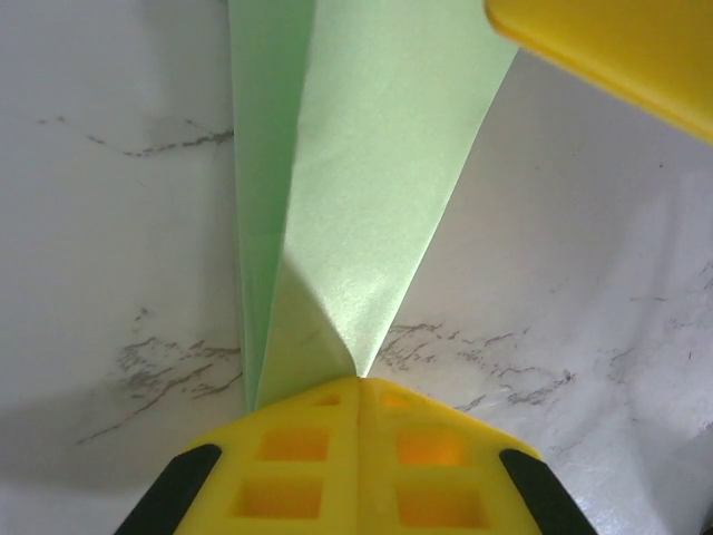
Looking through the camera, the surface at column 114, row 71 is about 6.3 cm away.
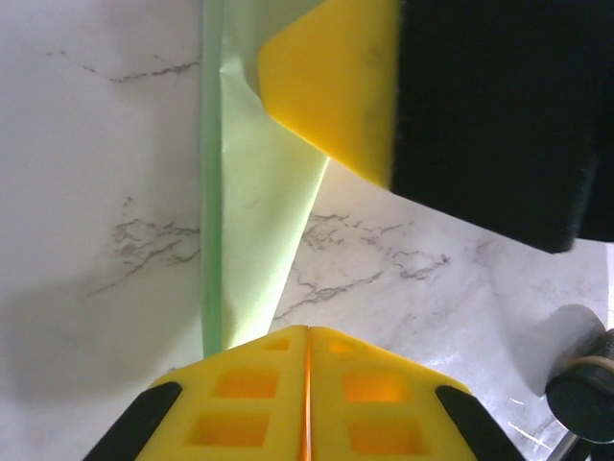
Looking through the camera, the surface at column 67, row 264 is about 7.8 cm away.
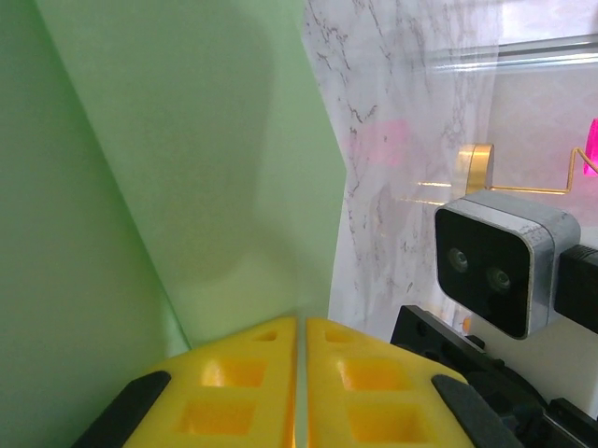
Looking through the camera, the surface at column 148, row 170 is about 6.6 cm away.
